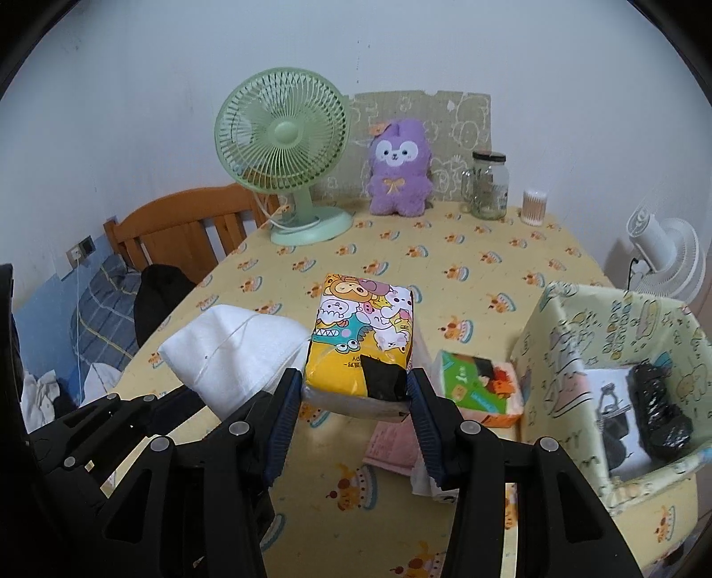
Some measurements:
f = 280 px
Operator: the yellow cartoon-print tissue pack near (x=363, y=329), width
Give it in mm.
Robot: Approx. 46 millimetres.
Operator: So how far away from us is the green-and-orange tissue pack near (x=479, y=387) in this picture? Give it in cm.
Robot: Approx. 18.6 centimetres.
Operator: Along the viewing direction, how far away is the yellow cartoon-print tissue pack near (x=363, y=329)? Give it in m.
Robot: Approx. 0.127 metres.
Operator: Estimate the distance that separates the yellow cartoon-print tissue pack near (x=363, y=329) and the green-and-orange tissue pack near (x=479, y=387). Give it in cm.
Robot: Approx. 11.9 centimetres.
